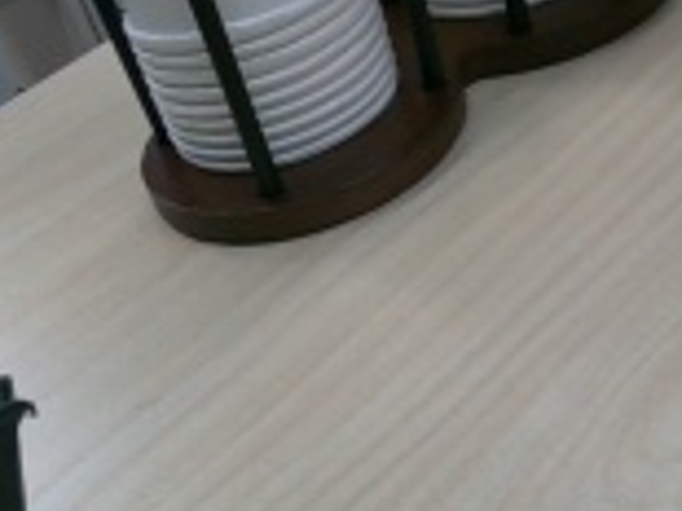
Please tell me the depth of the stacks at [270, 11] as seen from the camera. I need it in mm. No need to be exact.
Approx. 262 mm.
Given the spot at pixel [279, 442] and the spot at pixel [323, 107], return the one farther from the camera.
The spot at pixel [323, 107].
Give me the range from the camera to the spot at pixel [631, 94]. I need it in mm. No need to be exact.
Approx. 290 mm.
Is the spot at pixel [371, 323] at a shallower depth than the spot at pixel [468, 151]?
Yes.
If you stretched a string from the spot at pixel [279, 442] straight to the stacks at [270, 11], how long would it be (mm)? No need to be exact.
Approx. 118 mm.
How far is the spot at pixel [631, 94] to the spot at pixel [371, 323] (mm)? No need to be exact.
Approx. 114 mm.
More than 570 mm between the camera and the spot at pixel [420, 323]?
No.
